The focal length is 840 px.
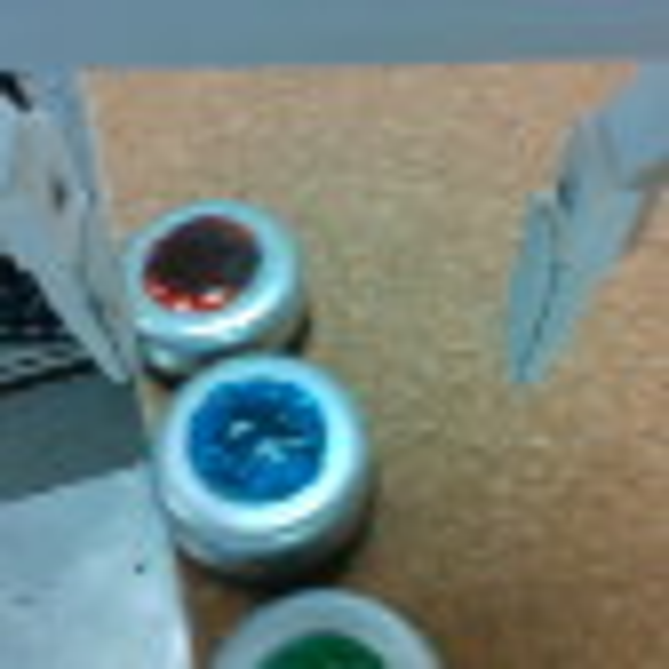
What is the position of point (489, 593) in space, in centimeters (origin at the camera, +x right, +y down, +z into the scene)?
(4.5, 8.0, 26.0)

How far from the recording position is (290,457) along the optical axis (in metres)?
0.250

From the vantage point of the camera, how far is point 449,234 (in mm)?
344

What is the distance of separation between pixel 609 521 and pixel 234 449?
0.398ft

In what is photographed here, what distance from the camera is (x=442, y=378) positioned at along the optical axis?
305 millimetres

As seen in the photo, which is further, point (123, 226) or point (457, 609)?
point (123, 226)

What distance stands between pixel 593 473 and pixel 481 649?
69mm

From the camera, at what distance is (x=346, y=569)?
26.8 cm

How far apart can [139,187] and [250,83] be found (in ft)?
0.271

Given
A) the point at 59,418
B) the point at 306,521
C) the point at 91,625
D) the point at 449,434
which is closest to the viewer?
the point at 306,521

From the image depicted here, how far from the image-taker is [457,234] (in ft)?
1.127

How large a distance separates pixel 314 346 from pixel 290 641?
0.120m

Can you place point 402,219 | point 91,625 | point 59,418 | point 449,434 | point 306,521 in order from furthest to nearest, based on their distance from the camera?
1. point 59,418
2. point 91,625
3. point 402,219
4. point 449,434
5. point 306,521

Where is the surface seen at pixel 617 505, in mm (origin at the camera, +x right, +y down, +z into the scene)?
(88, 55, 272)

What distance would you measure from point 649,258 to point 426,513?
0.138 m

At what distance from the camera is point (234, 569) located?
0.246 m

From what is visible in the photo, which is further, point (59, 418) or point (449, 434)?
point (59, 418)

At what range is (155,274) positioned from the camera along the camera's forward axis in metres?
0.297

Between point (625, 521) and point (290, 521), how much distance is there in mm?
109

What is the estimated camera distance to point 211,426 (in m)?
0.257

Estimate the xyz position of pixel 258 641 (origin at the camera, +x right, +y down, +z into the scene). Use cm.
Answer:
(-2.3, 8.3, 22.7)

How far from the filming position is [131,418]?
1595 mm

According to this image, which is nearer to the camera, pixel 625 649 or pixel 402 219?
pixel 625 649
